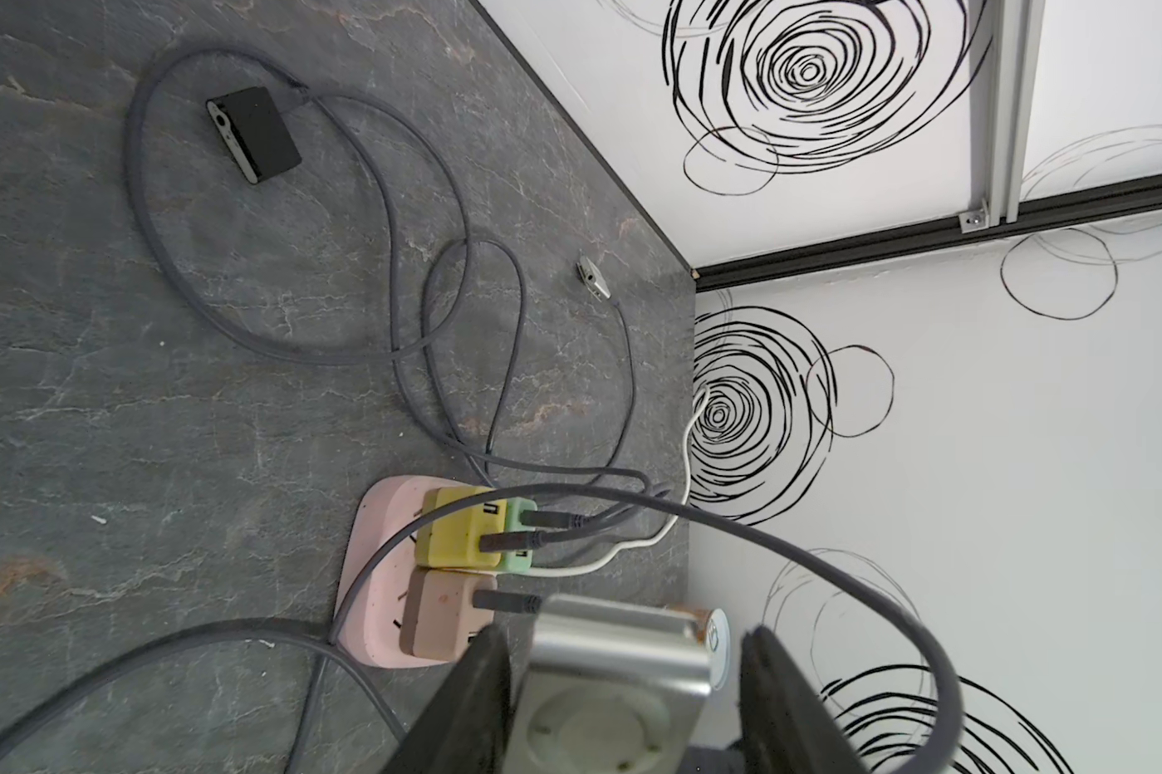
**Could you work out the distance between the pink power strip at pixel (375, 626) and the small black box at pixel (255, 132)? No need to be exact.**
0.25 m.

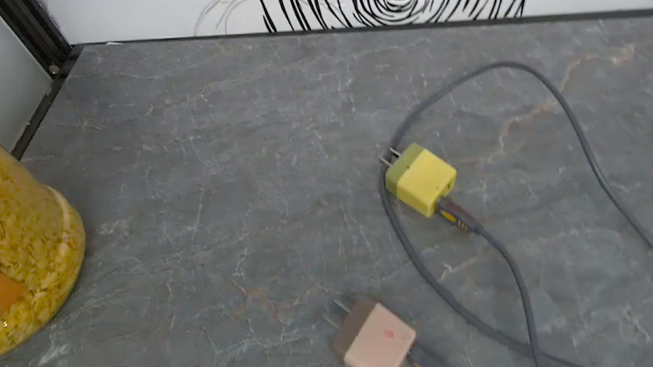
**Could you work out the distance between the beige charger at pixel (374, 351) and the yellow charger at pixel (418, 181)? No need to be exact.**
0.13 m.

